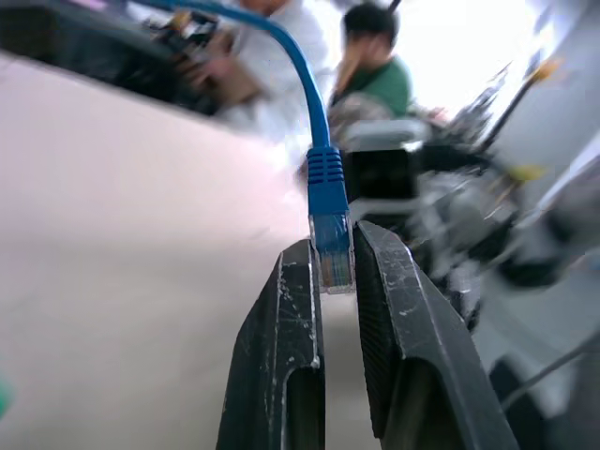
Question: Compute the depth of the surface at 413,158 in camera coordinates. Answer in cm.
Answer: 20.9 centimetres

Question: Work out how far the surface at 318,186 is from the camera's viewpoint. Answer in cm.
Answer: 10.5 centimetres

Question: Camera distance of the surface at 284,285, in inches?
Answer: 2.8 inches

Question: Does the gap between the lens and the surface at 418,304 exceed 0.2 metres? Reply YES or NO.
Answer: NO

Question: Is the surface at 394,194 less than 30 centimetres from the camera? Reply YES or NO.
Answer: YES

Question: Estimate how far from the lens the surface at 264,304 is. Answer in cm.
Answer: 7.0 centimetres

